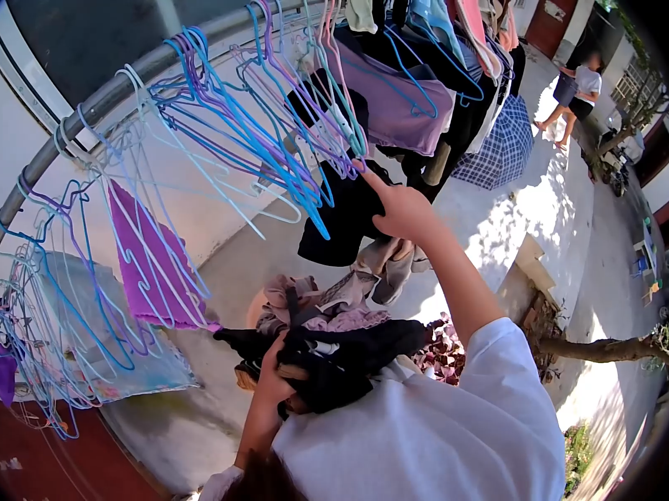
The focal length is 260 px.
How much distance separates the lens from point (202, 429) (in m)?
0.997

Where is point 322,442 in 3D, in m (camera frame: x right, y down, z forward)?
(-0.008, 0.225, 0.240)

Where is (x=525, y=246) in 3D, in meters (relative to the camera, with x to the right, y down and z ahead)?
(1.621, -0.026, 1.728)

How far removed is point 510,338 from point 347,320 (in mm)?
284

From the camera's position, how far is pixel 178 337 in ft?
3.987

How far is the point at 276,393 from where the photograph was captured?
32.4 centimetres

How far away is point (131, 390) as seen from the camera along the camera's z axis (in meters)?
0.305

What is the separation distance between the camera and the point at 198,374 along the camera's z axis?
1155 mm

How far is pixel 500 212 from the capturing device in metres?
1.531

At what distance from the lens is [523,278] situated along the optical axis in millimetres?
1821

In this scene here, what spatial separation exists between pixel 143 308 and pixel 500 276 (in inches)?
69.95

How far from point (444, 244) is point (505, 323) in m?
0.158

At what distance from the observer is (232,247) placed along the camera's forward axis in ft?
4.542

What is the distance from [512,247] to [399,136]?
4.736 ft

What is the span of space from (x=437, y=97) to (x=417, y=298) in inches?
44.41

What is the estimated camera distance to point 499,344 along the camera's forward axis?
11.41 inches

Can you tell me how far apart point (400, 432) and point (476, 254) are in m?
1.491

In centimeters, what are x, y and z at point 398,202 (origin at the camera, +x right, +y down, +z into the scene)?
(9.2, -6.8, 35.6)
